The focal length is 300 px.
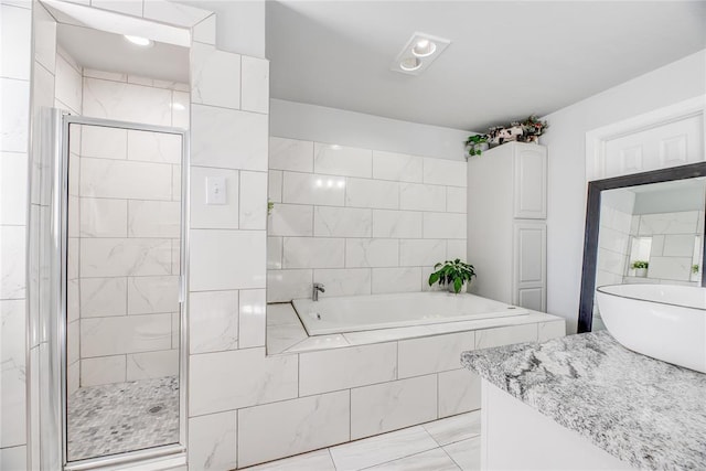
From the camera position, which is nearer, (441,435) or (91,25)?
(91,25)

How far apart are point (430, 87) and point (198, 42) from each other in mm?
1671

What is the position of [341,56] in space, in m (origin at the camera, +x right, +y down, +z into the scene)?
(-0.08, -1.19, 2.02)

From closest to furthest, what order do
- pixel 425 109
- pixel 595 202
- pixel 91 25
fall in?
pixel 91 25 → pixel 595 202 → pixel 425 109

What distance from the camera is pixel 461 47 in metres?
1.89

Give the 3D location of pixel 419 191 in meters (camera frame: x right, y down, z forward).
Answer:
(0.69, -0.46, 3.13)

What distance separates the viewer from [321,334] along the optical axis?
1812 millimetres

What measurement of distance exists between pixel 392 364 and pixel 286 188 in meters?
1.69

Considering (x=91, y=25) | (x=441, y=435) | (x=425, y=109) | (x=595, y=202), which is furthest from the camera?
(x=425, y=109)

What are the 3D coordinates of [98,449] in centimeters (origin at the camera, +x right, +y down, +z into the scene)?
(-125, 105, 149)

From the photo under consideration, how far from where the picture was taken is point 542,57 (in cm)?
199

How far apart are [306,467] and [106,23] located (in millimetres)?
2297

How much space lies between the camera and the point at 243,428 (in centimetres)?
147

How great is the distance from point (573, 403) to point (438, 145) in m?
3.02

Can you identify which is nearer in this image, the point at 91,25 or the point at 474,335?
the point at 91,25

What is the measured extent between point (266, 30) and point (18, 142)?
1310mm

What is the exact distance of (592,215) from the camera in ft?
7.50

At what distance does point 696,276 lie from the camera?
1.76 meters

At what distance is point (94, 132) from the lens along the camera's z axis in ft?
4.93

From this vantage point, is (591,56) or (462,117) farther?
(462,117)

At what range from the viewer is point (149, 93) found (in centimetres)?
221

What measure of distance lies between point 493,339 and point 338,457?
1.18 meters

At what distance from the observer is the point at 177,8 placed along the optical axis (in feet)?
4.60
